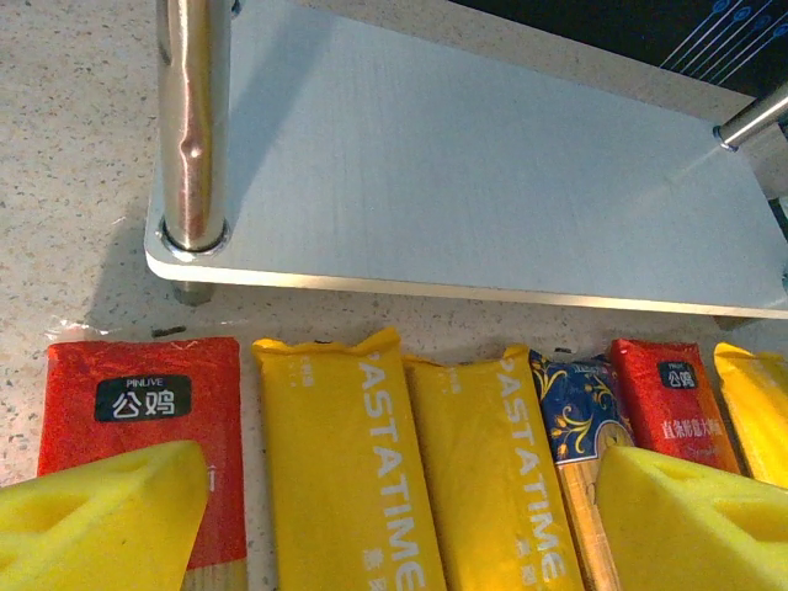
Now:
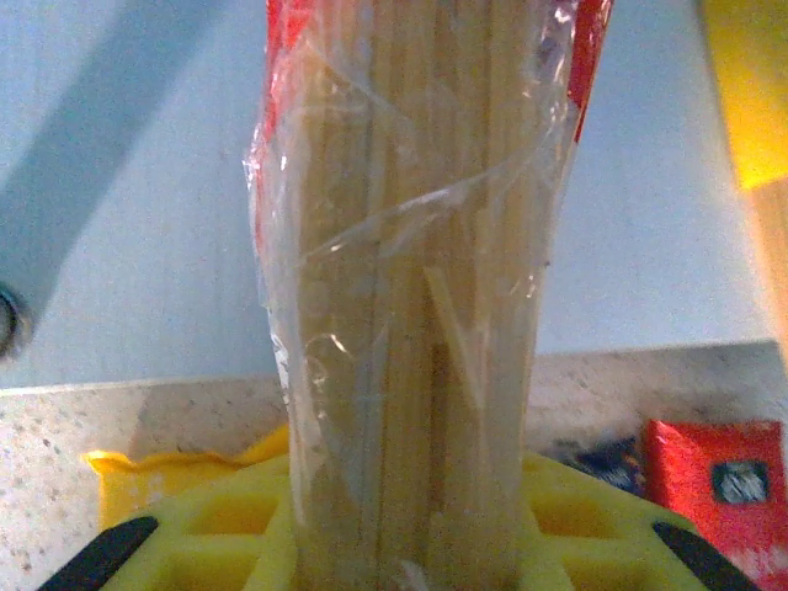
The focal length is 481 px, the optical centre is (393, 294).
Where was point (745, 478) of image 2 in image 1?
[681, 372]
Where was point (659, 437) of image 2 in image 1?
[621, 350]
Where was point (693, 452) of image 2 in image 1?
[645, 356]
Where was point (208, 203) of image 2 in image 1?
[349, 173]
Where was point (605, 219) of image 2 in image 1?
[567, 196]
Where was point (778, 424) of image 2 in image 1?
[695, 344]
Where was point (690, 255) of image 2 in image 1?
[619, 219]
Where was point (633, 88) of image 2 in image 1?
[569, 127]
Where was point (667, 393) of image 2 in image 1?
[621, 331]
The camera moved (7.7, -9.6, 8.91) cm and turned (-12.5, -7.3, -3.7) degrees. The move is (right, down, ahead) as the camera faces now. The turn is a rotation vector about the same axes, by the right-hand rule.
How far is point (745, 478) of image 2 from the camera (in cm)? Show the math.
Same point in image 1: (681, 372)
Lens distortion: small
Without the rotation = (681, 372) rotated by (12.5, 7.3, 3.7) degrees = (763, 290)
Disparity in y = 290 - 478 = -188 px
Pixels from centre = 290 - 294 = -4 px
Depth = (focal length * move down - pixels from centre * move ahead) / disparity = (481 * (-9.6) - (-4) * 8.91) / (-188) = (-4617.6 - (-35.64)) / (-188) = -4581.96 / (-188) = 24.4 cm
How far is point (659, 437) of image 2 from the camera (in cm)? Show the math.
Same point in image 1: (621, 350)
Lens distortion: small
Without the rotation = (621, 350) rotated by (12.5, 7.3, 3.7) degrees = (699, 263)
Disparity in y = 263 - 437 = -174 px
Pixels from centre = 263 - 294 = -31 px
Depth = (focal length * move down - pixels from centre * move ahead) / disparity = (481 * (-9.6) - (-31) * 8.91) / (-174) = (-4617.6 - (-276.21)) / (-174) = -4341.39 / (-174) = 25.0 cm
